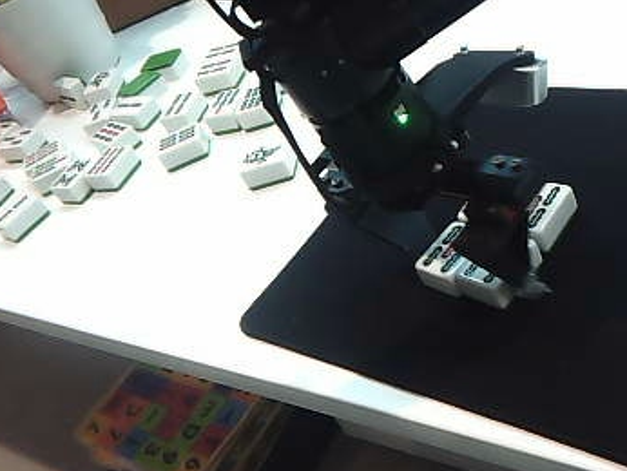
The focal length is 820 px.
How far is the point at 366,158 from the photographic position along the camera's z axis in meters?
0.428

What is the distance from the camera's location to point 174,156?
0.805 metres

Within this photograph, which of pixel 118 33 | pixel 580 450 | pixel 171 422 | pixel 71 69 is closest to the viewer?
pixel 580 450

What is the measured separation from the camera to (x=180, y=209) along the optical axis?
2.476 feet

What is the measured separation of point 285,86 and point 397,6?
67 millimetres

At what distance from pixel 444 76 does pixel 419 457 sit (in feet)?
3.471

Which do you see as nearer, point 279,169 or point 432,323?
point 432,323

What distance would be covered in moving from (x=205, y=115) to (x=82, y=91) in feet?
0.845

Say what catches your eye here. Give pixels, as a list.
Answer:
- tiles (470, 265)

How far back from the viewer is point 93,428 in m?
1.527

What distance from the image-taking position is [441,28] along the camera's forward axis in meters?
0.394

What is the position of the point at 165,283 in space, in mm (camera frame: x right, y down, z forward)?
(-117, 39, 679)

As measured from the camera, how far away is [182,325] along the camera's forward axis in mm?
629

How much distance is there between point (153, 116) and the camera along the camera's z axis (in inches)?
35.98

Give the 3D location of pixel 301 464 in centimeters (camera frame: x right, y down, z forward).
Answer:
(-2.0, 40.5, 146.2)

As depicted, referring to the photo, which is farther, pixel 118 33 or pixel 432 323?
pixel 118 33

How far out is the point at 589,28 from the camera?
26.59 inches

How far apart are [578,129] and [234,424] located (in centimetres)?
93.3
